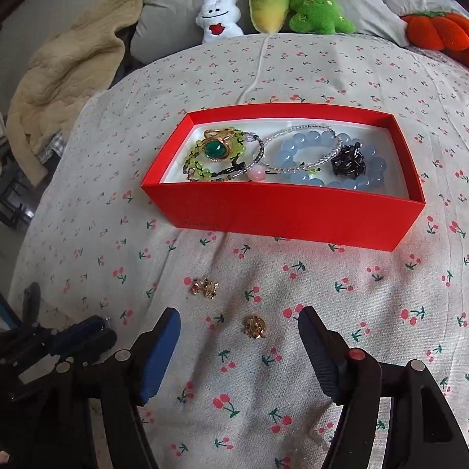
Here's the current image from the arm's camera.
Could you estimate how far the gold earring is from the camera in mm? Answer in JSON.
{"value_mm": 137}
